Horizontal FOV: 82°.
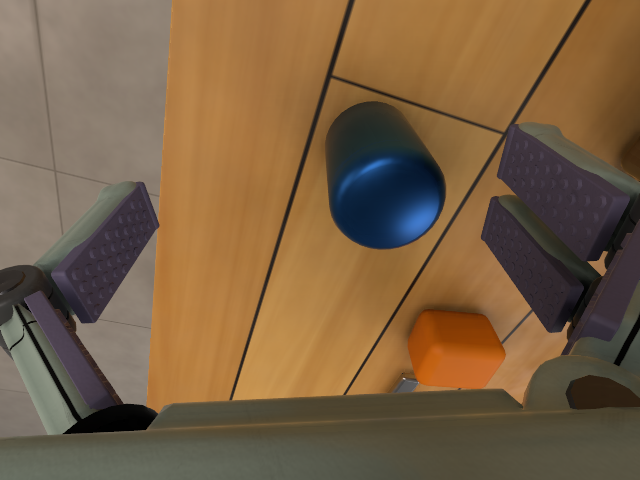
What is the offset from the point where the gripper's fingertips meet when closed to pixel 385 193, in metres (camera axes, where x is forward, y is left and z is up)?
(0.011, -0.025, 0.002)

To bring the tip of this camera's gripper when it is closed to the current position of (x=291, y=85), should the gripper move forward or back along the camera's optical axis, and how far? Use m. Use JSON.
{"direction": "forward", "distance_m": 0.050}

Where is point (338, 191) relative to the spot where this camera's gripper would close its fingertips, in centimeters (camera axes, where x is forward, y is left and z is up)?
(1.3, -0.6, 0.3)

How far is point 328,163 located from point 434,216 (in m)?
0.05

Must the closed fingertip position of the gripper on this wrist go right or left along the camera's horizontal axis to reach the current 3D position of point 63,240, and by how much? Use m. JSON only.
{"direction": "left", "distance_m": 0.069}

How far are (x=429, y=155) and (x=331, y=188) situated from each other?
0.04 meters

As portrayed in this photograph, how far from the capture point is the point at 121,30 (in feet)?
2.69

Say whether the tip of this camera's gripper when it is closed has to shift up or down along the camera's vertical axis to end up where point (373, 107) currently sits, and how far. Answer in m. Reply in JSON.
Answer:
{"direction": "up", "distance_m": 0.048}

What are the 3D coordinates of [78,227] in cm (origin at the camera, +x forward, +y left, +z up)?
(10.1, 6.7, 0.3)

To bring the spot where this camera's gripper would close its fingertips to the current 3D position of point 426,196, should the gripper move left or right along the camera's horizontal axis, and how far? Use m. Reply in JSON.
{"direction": "right", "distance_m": 0.041}

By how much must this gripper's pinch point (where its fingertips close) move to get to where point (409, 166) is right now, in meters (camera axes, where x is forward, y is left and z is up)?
(0.005, -0.032, 0.011)

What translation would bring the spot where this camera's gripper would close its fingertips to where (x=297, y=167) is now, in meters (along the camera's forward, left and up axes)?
(0.076, 0.013, 0.025)

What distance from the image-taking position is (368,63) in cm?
17.4

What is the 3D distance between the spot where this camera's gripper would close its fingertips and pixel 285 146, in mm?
79

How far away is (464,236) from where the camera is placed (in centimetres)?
23.6

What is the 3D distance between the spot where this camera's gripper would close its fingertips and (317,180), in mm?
83

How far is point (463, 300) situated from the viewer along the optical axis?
0.886ft

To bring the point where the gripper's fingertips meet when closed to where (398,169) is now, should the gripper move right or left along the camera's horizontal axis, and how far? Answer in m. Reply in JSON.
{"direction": "right", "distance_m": 0.028}

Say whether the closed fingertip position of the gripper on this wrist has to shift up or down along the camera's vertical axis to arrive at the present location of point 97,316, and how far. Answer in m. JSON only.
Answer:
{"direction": "down", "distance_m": 0.037}

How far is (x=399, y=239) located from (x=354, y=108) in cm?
7.2
